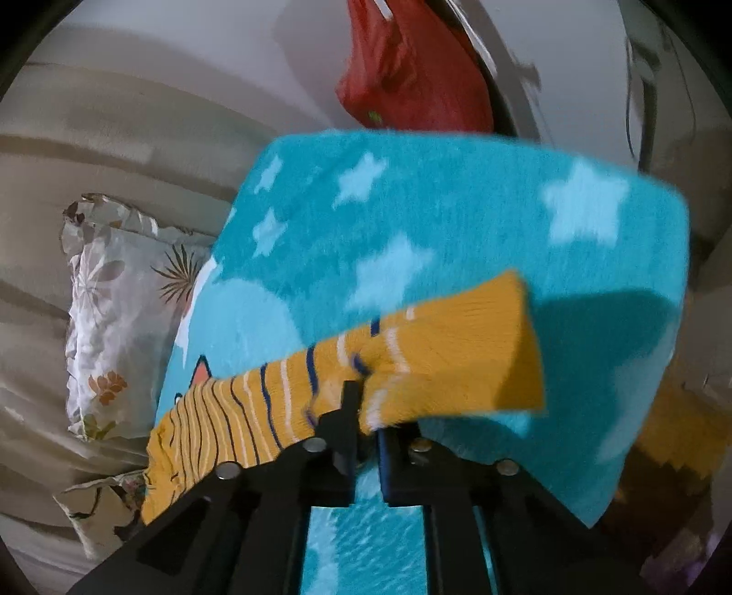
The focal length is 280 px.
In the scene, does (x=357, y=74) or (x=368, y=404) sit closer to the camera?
(x=368, y=404)

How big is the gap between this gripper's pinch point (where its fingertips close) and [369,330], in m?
0.033

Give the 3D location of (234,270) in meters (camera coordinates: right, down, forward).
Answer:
(-0.150, -0.050, 0.302)

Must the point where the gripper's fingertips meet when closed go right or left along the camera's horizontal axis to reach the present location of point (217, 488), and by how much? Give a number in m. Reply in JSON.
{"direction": "left", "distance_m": 0.040}

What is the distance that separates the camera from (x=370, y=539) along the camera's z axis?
121 mm

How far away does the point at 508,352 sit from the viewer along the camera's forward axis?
10.0 centimetres

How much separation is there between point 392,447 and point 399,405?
0.064 feet

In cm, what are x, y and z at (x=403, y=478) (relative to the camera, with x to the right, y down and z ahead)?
(1.1, 4.5, 6.8)

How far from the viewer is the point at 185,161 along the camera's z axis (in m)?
0.283

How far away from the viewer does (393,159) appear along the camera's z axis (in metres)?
0.191

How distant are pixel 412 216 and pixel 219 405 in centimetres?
22.2

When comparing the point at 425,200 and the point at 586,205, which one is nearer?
the point at 586,205

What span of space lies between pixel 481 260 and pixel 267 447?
0.176 m

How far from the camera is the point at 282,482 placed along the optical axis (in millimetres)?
62

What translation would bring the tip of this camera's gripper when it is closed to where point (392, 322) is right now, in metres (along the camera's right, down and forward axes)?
(0.014, -0.032, 0.011)

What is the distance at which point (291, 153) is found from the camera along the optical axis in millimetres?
306

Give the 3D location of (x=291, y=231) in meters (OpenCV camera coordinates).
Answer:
(-0.066, -0.075, 0.246)

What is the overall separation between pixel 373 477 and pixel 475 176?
0.180 metres

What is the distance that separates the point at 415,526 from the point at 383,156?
0.247m

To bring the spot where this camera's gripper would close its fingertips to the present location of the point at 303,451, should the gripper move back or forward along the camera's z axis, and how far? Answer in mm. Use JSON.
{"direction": "back", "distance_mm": 53}

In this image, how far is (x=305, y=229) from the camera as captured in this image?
233mm

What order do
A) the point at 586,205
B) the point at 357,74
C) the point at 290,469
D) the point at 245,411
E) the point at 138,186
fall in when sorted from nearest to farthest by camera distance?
the point at 290,469 → the point at 586,205 → the point at 245,411 → the point at 138,186 → the point at 357,74

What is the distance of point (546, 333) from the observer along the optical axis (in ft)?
0.338

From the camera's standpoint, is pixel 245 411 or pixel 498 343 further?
pixel 245 411

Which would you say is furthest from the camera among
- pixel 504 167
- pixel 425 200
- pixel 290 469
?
pixel 425 200

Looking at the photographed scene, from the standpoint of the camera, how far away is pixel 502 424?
104 mm

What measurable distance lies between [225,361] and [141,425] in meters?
0.324
